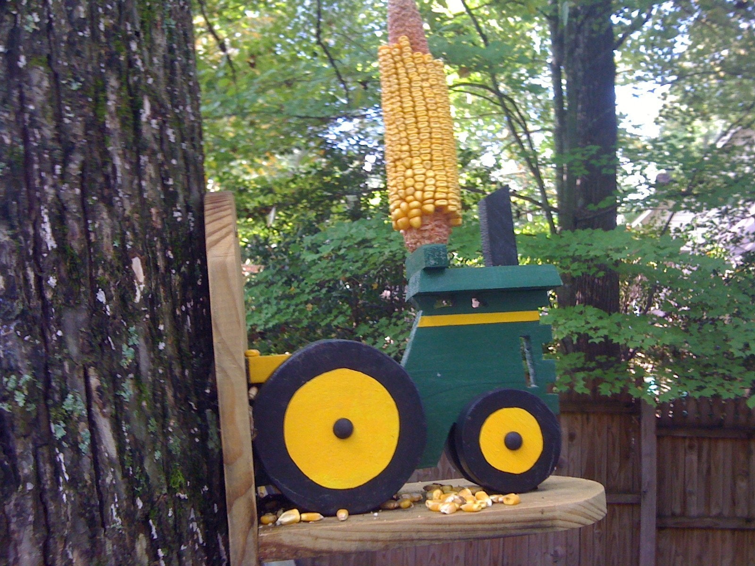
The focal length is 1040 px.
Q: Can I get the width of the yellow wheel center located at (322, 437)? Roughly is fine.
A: 8 cm
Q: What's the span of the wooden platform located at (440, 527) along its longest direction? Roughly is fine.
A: 23 cm
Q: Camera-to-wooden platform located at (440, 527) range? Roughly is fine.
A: 68 cm
